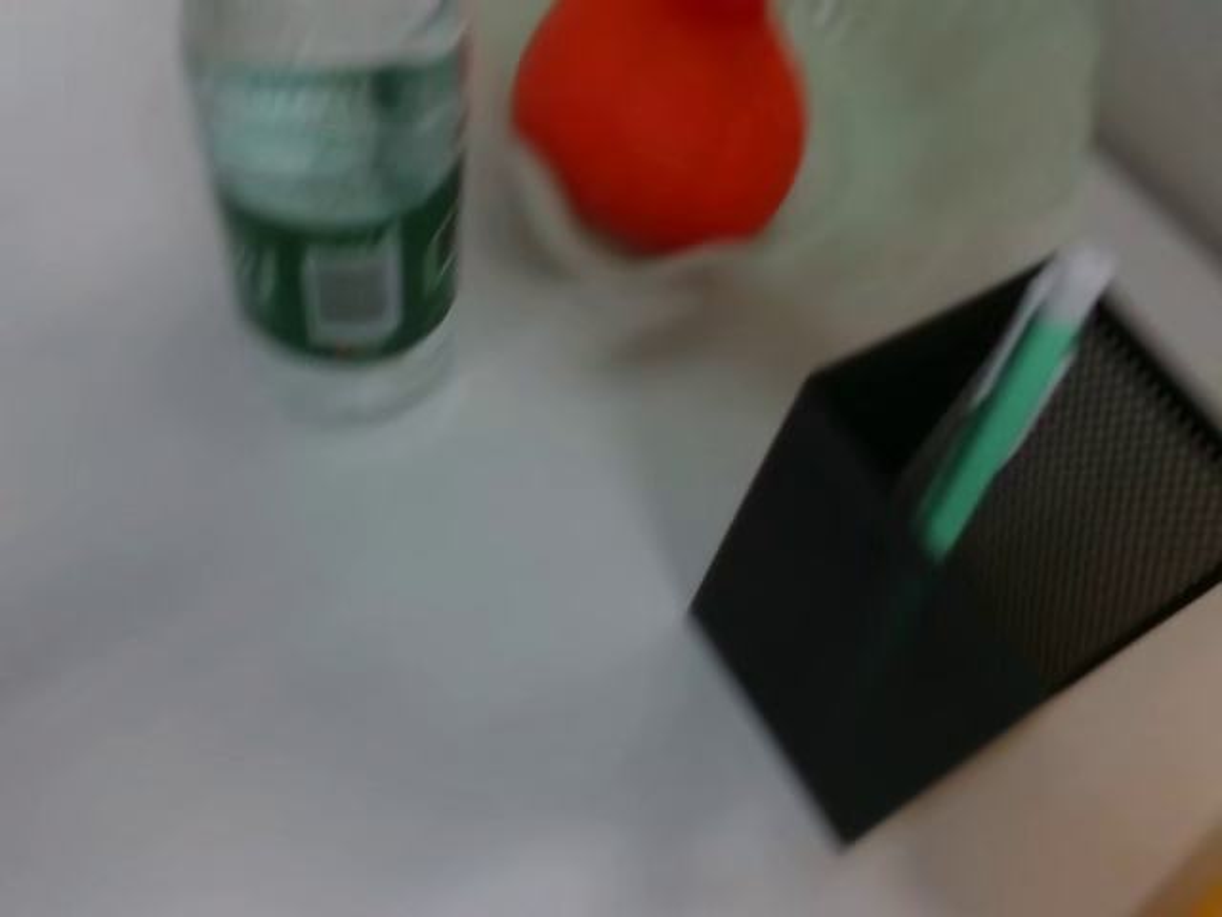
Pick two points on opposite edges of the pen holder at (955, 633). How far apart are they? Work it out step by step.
Physical span ≈ 12.3 cm
Edge pixels: (735, 678), (1168, 370)
Apparent span = √((1168 - 735)² + (678 - 370)²) = 531 px
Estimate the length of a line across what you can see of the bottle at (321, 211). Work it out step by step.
Physical span ≈ 5.5 cm
Edge pixels: (218, 211), (461, 211)
Apparent span = 461 - 218 = 243 px
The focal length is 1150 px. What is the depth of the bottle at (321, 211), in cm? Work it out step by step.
Depth = focal length · physical span / apparent span = 1150 · 5.5 / 243 = 26.0 cm
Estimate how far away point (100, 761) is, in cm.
26.9
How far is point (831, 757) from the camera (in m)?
0.27
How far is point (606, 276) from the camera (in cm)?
30.9
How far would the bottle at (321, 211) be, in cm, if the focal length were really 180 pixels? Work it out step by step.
Depth = focal length · physical span / apparent span = 180 · 5.5 / 243 = 4.1 cm
